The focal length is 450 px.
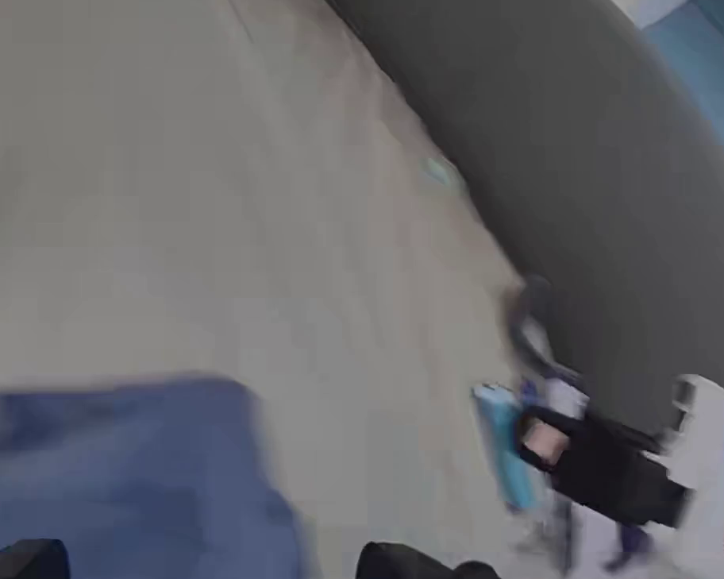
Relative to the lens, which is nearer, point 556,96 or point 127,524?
point 127,524

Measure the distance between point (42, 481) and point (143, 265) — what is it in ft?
0.544

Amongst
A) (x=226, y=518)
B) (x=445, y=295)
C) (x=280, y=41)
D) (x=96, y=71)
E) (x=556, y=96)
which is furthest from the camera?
(x=556, y=96)

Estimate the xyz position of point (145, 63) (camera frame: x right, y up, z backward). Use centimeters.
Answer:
(-20.8, 24.9, -40.7)

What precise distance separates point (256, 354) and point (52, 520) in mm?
188

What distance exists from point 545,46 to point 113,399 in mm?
962

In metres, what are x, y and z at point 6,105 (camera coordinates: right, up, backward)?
(-0.260, 0.159, -0.260)

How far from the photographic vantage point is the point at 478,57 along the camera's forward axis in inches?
35.39

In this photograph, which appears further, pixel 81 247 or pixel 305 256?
pixel 305 256

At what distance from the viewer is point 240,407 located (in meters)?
0.286

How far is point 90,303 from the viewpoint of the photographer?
0.245 metres

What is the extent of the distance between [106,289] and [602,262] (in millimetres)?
796

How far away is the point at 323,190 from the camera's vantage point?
0.519 meters

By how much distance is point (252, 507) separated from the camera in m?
0.254

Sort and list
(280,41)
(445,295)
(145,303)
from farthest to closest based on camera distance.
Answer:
(280,41) > (445,295) > (145,303)

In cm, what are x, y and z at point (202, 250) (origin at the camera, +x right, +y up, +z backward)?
(-12.2, 3.2, -33.7)

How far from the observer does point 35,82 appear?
0.950ft

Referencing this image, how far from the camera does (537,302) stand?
0.737 m

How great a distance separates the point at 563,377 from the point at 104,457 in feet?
2.128

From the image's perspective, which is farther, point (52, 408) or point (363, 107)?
point (363, 107)

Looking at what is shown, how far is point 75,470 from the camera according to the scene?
0.185m

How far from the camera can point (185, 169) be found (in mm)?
369

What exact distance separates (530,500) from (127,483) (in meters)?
0.489
